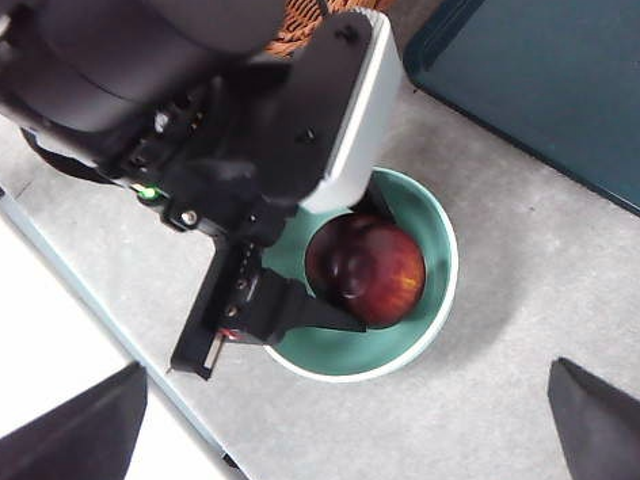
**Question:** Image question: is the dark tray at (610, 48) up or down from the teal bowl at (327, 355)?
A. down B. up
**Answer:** B.

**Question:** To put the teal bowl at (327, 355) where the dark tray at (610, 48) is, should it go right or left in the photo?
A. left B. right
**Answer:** B.

